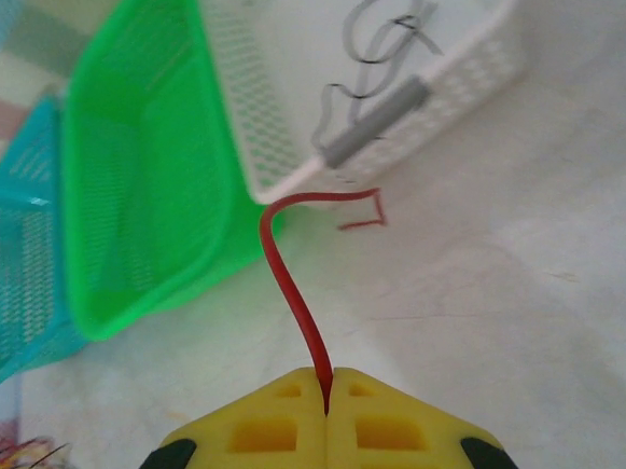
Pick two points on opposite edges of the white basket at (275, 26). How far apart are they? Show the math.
Actual span ≈ 23.3 cm
Edge pixels: (222, 89), (523, 55)
Span in pixels = √((523 − 222)² + (89 − 55)²) = 303 px
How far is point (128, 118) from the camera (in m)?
0.582
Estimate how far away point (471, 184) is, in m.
0.302
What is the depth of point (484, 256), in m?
0.288
